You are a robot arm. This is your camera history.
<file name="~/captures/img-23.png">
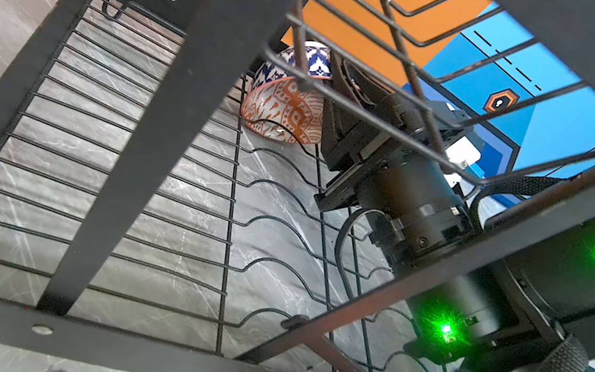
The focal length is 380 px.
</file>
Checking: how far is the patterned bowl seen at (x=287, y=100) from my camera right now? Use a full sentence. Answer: The distance from the camera to the patterned bowl seen at (x=287, y=100) is 36.5 cm.
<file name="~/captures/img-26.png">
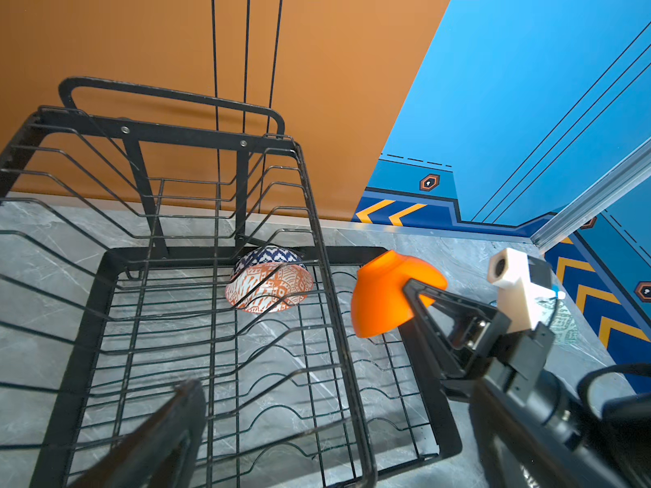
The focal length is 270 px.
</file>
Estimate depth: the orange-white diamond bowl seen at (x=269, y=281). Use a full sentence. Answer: The photo places the orange-white diamond bowl seen at (x=269, y=281) at a depth of 35.7 cm.
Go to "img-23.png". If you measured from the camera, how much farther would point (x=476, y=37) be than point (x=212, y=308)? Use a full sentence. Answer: From the viewpoint, point (x=476, y=37) is farther than point (x=212, y=308) by approximately 26.3 cm.
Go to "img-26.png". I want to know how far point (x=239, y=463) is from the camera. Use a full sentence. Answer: Relative to the camera, point (x=239, y=463) sits at a depth of 31.7 cm.
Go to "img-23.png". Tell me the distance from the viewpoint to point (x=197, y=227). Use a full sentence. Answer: The camera sees point (x=197, y=227) at a depth of 28.6 cm.
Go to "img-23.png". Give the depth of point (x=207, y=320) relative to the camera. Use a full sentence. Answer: Point (x=207, y=320) appears at a camera distance of 25.5 cm.
